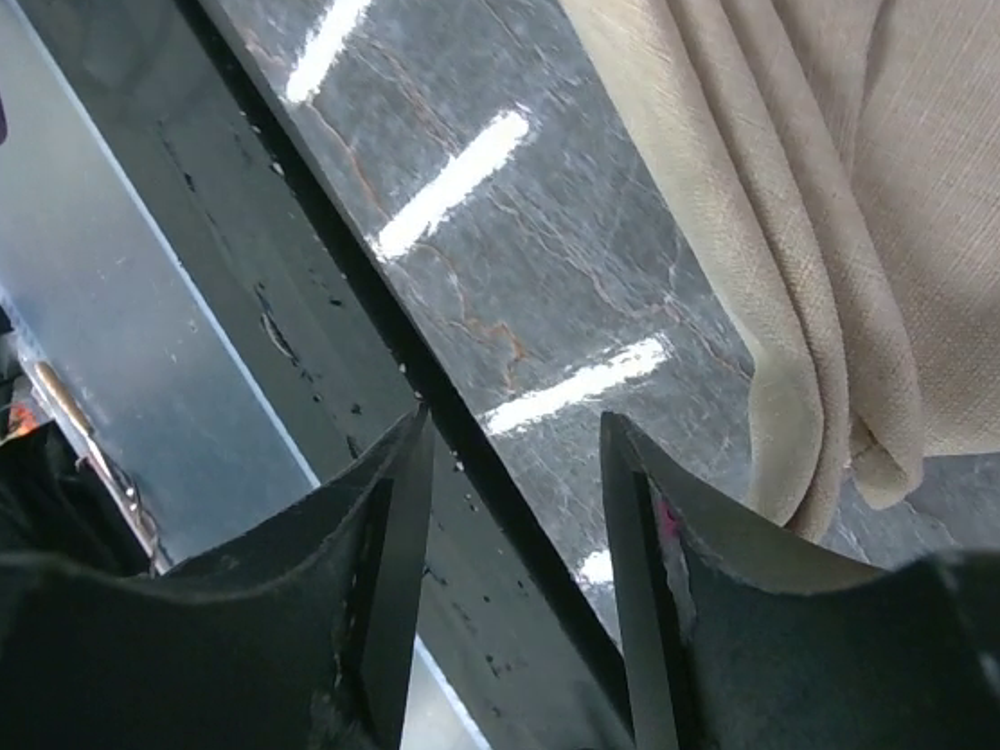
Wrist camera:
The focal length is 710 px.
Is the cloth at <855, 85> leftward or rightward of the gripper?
Right.
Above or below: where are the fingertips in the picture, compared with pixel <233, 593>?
Above.
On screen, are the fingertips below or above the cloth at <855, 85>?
Below.
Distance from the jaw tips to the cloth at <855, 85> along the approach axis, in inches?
1.6 in.
